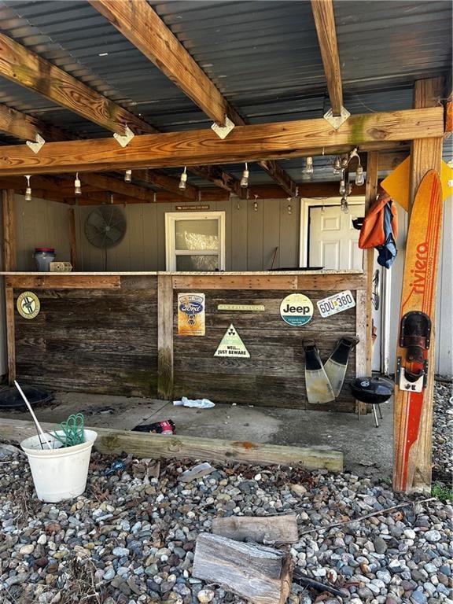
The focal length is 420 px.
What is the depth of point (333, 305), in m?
3.863
